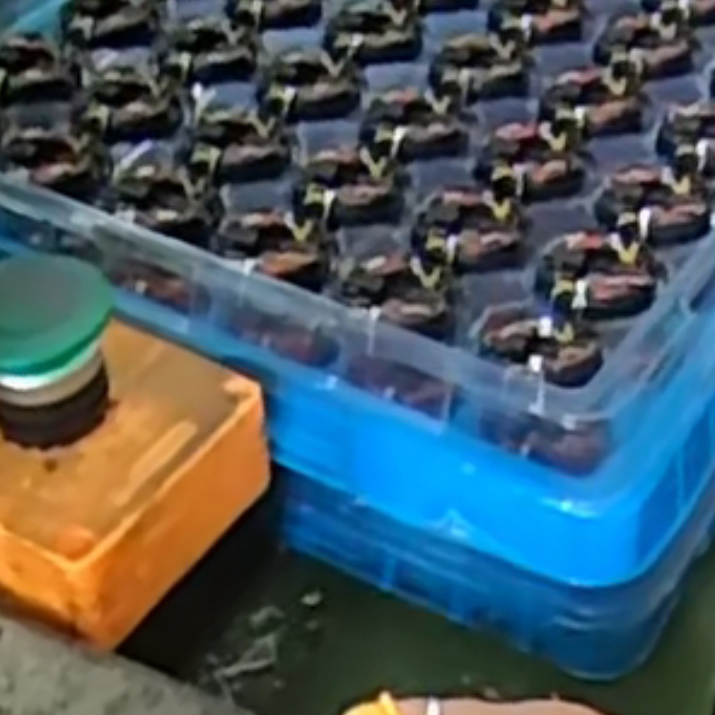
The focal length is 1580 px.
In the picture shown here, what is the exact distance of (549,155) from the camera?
1.507 feet

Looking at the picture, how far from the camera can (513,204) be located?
17.21 inches

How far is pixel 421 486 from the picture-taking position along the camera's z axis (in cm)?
39.0

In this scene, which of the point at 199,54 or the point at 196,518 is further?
the point at 199,54

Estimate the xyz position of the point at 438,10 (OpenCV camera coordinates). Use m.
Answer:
(0.027, -0.115, 0.519)

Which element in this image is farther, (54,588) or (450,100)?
(450,100)

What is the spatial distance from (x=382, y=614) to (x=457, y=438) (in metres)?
0.064

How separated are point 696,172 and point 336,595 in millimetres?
157

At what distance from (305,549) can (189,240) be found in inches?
3.54

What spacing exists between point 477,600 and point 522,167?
127mm

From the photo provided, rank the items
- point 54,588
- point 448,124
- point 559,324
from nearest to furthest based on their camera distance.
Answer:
point 54,588
point 559,324
point 448,124

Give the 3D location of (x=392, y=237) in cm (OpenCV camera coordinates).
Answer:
(1.0, -3.3, 42.9)

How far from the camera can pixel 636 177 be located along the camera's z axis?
1.462 ft

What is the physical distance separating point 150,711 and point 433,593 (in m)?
0.101

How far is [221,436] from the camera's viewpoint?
14.91 inches

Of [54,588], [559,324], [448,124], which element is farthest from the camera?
[448,124]

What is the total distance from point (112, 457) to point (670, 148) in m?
0.192

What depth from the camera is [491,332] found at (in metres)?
0.398

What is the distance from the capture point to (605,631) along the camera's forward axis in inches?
15.50

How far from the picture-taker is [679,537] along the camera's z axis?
1.301 feet

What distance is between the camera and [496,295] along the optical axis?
0.411m

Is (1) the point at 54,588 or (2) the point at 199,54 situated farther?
(2) the point at 199,54

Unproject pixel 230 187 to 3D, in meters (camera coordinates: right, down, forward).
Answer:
(-0.036, -0.048, 0.449)
